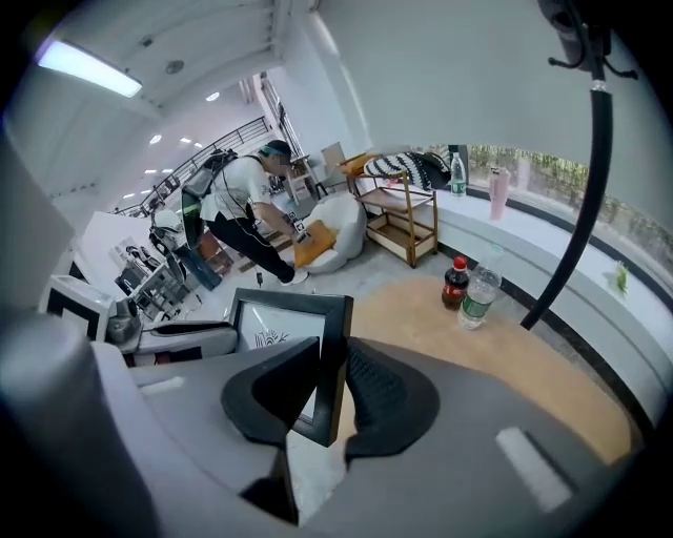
**Question:** the cola bottle at (455, 284) further than 170 mm from cam
Answer yes or no.
**Answer:** Yes.

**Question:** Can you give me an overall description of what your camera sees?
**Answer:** I see a bright indoor space with white walls, where my gripper is in front of a dark picture frame beside a round tan tabletop with drinks on it. Further back, a person wearing a cap and a backpack is bending over a pale rounded chair with an orange item on it. A wooden cart stands nearby, next to a long white window ledge.

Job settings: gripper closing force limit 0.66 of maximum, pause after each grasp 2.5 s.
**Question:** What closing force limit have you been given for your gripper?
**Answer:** 0.66 of maximum

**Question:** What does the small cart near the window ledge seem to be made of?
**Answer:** Mostly wood

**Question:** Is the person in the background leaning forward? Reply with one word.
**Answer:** Yes

